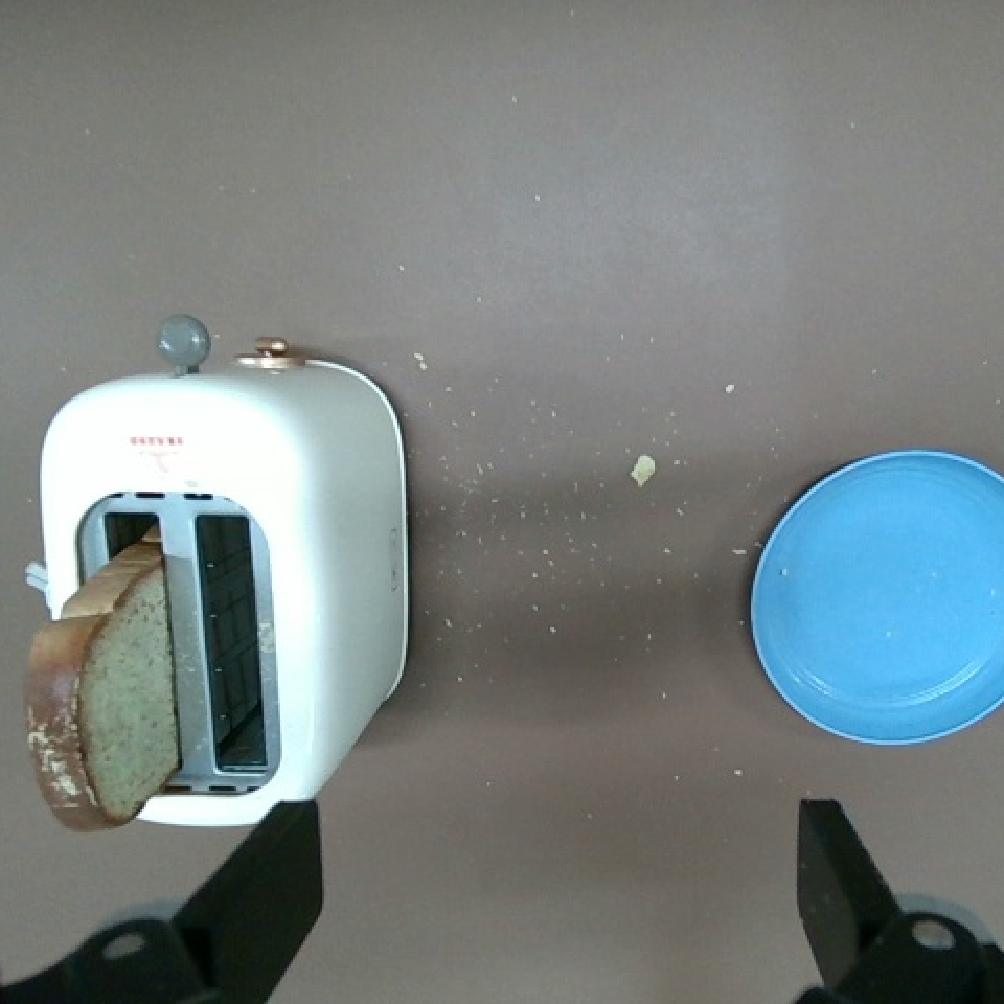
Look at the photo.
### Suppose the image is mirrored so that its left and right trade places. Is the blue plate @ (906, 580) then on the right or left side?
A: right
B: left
B

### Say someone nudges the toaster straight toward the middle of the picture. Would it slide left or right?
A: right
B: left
A

